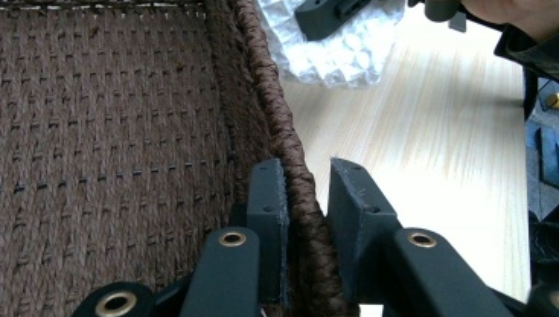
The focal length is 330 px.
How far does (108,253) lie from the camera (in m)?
0.186

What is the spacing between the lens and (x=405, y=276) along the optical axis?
2.44 inches

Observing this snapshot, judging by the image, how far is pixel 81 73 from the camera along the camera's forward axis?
248mm

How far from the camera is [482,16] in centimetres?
23.6

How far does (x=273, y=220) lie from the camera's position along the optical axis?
7.6cm

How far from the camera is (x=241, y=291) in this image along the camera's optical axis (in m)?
0.056

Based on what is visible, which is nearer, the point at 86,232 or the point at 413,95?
the point at 86,232

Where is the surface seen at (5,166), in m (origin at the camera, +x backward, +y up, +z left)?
(-0.204, -0.005, 0.171)

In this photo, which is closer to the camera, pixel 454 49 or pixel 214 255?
pixel 214 255

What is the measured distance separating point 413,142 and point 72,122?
267mm

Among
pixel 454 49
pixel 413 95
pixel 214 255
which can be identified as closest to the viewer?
pixel 214 255

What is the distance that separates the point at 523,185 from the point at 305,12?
0.799ft

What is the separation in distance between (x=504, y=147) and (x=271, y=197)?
30.4 cm

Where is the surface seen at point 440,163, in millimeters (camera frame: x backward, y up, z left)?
(-278, -5, -136)

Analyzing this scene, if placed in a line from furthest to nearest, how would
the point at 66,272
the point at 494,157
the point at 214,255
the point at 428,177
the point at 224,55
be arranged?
the point at 494,157, the point at 428,177, the point at 224,55, the point at 66,272, the point at 214,255

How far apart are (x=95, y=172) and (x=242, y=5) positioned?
0.138 metres

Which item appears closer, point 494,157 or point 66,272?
point 66,272

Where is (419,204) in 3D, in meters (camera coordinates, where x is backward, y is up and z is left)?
(-0.250, -0.035, -0.106)

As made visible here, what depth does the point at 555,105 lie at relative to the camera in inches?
57.80

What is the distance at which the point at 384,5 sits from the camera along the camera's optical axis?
181 mm

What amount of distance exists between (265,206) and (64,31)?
10.94 inches

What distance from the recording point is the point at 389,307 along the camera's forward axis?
0.237ft

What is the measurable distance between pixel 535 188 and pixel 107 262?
141.1 cm
